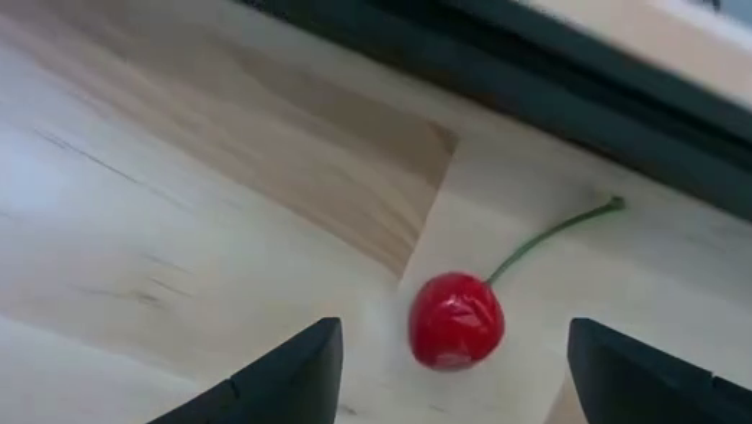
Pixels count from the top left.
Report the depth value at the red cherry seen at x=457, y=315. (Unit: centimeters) approx. 11.5 centimeters
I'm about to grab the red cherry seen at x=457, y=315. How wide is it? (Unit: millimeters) approx. 24 millimeters
